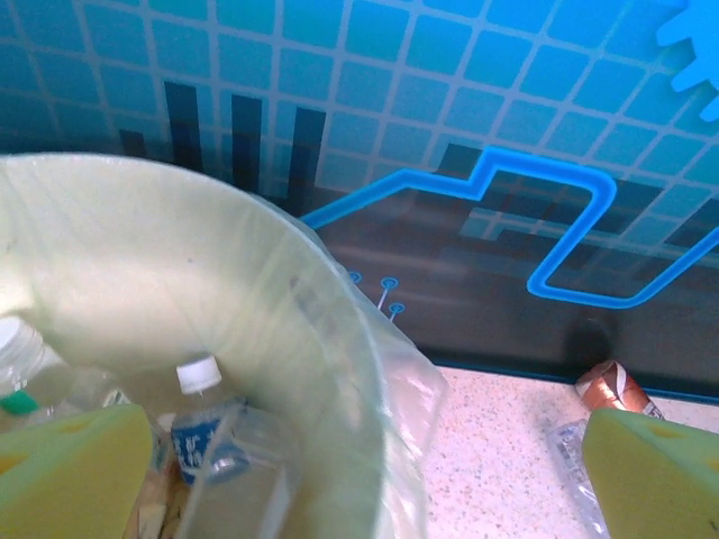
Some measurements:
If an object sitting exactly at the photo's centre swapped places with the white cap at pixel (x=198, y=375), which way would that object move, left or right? left
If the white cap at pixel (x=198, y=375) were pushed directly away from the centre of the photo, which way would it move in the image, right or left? left
